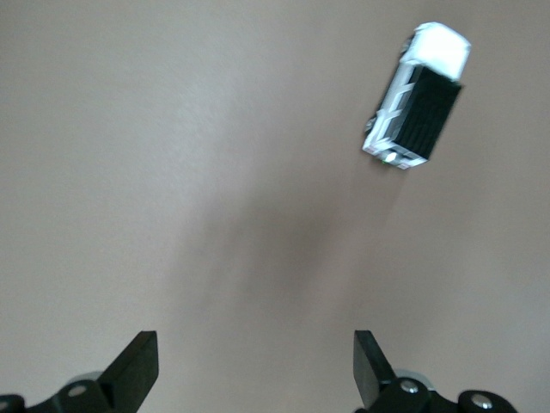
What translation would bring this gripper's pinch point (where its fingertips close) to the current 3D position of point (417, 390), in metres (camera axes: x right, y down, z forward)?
(0.053, -0.007, -0.064)

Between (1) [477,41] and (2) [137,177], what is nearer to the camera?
(2) [137,177]

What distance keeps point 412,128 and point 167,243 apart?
23.8cm

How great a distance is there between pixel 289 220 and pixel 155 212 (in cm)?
12.4

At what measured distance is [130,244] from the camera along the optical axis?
11.98 inches

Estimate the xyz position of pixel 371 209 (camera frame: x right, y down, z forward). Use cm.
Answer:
(9.4, -0.1, 33.2)

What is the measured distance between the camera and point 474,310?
1.201ft

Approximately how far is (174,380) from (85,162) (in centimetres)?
22.6

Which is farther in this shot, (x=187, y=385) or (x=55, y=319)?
(x=187, y=385)

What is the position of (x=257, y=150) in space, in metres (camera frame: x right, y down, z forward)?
(-0.019, -0.055, 0.307)

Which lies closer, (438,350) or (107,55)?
(107,55)

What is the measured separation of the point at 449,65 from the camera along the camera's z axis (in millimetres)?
283

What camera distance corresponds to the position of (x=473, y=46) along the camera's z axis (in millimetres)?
320

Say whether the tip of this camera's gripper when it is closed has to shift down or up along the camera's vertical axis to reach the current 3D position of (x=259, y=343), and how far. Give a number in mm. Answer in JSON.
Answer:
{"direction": "down", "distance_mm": 73}

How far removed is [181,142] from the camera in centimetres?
29.7

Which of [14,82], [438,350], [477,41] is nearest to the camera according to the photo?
[14,82]

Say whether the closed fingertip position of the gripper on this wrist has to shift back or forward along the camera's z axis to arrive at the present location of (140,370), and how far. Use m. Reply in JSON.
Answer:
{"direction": "back", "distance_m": 0.033}

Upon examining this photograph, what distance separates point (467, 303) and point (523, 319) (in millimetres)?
76

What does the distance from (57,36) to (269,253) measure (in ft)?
0.84

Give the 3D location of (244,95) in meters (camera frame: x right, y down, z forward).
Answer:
(-0.030, -0.103, 0.298)

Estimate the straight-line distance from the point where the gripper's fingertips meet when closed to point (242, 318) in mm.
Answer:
174

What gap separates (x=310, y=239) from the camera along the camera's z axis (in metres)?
0.33

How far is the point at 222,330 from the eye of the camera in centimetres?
32.9

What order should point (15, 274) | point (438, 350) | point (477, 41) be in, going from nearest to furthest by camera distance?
point (15, 274)
point (477, 41)
point (438, 350)

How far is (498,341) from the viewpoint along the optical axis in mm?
376

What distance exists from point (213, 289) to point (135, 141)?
154 millimetres

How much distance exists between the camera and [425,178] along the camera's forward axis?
335mm
